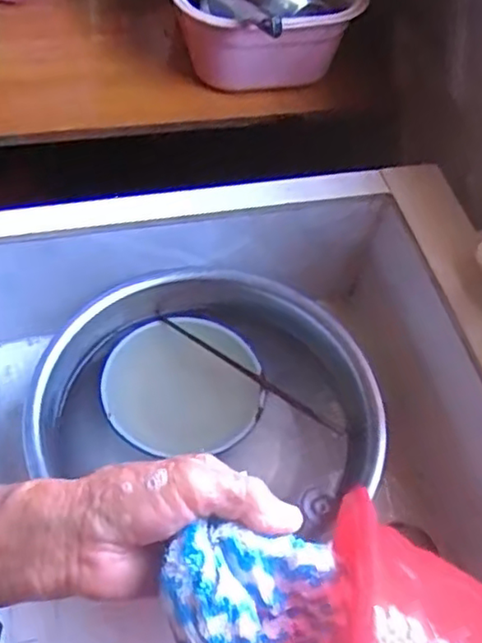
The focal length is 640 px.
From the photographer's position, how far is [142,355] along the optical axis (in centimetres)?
76.1

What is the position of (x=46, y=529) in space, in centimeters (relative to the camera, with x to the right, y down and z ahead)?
(-8.9, 9.5, 28.9)

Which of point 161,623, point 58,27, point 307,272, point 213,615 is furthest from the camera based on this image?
point 58,27

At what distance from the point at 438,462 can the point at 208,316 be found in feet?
1.315

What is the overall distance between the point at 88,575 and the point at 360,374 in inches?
16.36

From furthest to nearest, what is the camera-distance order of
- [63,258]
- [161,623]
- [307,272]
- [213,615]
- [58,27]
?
1. [58,27]
2. [307,272]
3. [63,258]
4. [161,623]
5. [213,615]

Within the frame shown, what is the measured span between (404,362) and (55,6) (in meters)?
0.688

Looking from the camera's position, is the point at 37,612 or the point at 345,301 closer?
the point at 37,612

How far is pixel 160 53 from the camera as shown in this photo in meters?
0.937

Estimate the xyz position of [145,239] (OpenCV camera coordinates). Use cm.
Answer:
(-10.1, -8.7, 67.6)

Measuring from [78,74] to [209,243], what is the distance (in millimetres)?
365

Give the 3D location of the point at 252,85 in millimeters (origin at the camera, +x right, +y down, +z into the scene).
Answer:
(15, -297, 808)

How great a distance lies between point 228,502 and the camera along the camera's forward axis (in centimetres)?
29.6

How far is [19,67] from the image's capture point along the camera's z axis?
83.4 centimetres

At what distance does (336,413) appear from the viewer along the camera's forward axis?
693mm

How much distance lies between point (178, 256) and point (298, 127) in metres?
0.264

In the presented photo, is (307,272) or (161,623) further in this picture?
(307,272)

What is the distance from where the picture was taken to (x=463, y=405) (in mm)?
870

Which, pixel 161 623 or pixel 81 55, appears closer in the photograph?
pixel 161 623

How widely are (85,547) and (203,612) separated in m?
0.060

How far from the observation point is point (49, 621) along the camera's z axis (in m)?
0.610

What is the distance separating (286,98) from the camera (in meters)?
0.828

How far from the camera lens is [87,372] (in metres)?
0.708
